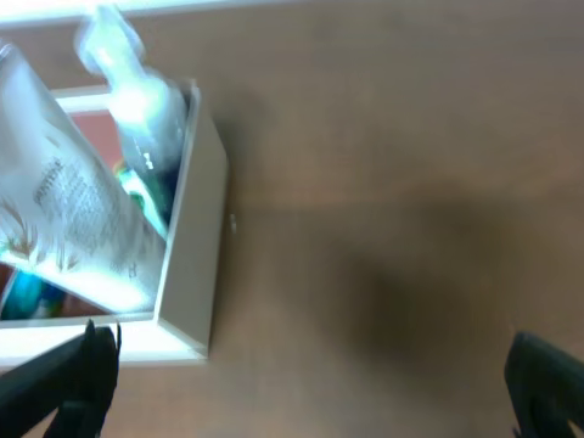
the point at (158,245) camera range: 24.1 centimetres.
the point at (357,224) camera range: 33.6 centimetres.
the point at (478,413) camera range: 25.2 centimetres.
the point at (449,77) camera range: 41.3 centimetres.
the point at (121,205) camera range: 20.9 centimetres.
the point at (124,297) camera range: 22.4 centimetres.
